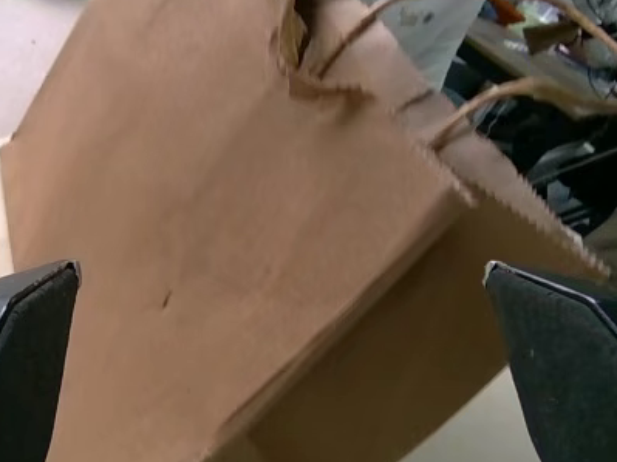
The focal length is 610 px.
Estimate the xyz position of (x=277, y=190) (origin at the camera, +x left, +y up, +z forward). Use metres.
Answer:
(0.008, 0.009, 0.148)

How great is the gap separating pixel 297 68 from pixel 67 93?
0.127 meters

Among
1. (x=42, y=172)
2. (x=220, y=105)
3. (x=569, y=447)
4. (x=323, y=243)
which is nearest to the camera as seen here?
(x=569, y=447)

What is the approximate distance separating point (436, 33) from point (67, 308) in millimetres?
910

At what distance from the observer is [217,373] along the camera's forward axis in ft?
0.473

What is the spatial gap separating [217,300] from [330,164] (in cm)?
4.4

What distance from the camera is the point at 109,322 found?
0.578 feet

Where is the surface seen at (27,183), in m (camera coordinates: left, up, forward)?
(0.118, 0.020, 0.246)

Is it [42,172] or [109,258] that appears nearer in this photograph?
[109,258]

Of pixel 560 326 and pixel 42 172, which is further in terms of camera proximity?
pixel 42 172

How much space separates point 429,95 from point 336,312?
2.79 inches

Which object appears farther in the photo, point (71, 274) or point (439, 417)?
point (439, 417)

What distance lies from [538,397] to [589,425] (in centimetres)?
1.3

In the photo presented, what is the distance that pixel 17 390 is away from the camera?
0.070 meters

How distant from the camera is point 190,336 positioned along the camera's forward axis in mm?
153

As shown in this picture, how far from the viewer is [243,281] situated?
0.148m

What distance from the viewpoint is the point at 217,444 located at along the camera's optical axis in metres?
0.137

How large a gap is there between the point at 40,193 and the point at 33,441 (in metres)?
0.178

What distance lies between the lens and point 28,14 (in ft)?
1.380

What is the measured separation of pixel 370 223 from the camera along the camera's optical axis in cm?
12.9

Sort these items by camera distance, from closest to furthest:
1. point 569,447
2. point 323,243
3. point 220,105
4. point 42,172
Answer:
1. point 569,447
2. point 323,243
3. point 220,105
4. point 42,172

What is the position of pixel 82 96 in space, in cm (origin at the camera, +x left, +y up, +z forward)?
(8.6, 5.1, 22.7)

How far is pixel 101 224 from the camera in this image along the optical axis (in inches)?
7.60
